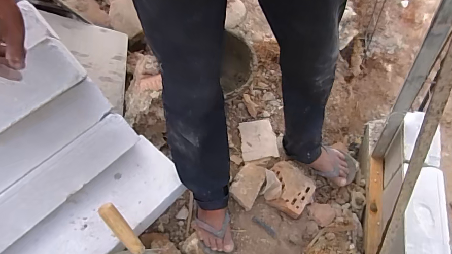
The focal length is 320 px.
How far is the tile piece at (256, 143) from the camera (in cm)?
112.3
